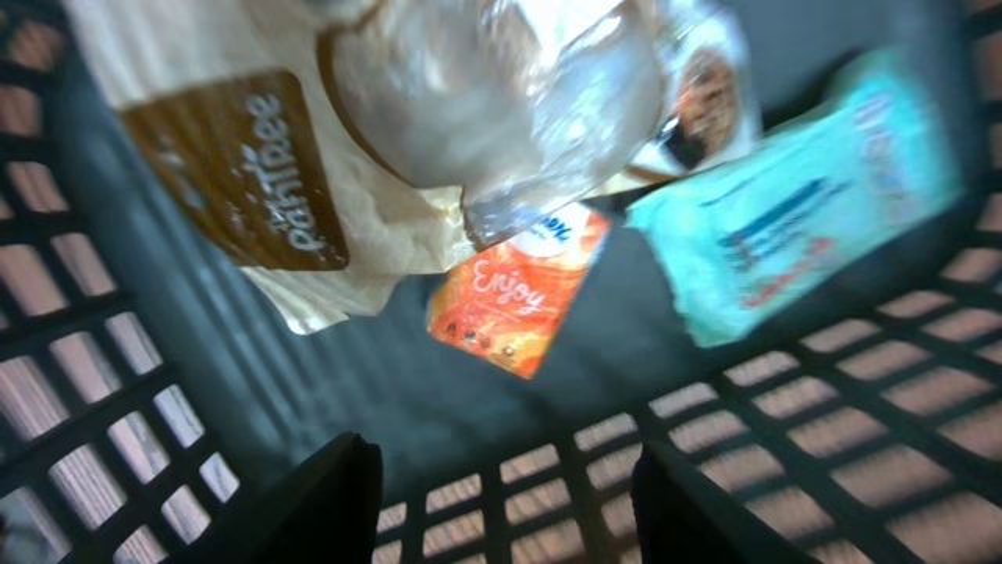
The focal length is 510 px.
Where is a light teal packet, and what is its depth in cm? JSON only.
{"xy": [760, 226], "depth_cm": 20.0}
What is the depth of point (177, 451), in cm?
20.4
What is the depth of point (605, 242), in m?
0.223
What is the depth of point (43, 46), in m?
0.180
